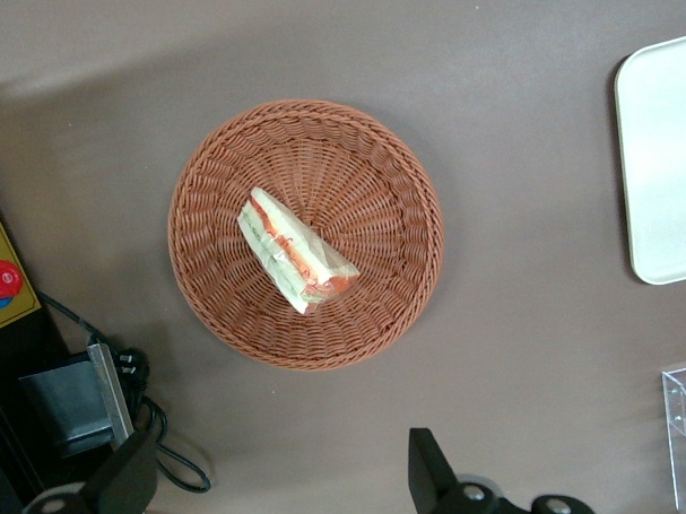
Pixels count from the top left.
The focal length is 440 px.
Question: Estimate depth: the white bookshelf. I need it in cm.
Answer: No white bookshelf in view, so I can't say.

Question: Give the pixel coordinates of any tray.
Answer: (665, 158)

